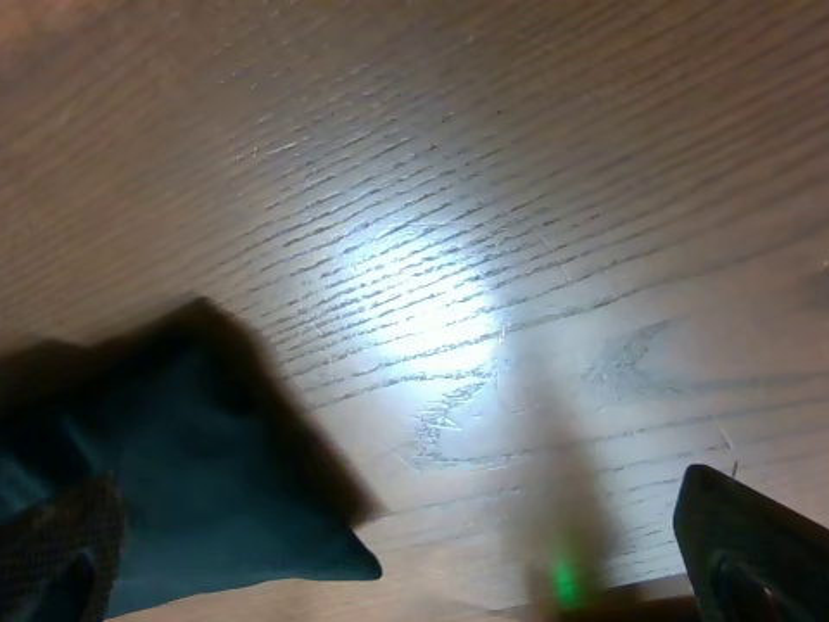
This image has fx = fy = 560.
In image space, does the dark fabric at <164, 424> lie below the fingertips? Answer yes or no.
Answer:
No.
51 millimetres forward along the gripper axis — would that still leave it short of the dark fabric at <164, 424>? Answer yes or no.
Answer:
Yes.
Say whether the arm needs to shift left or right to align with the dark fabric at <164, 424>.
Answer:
Easy: left.
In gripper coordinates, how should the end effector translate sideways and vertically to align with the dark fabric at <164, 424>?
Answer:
Shift 93 millimetres left and 64 millimetres down.
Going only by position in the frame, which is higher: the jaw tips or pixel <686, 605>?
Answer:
The jaw tips are higher in the frame.
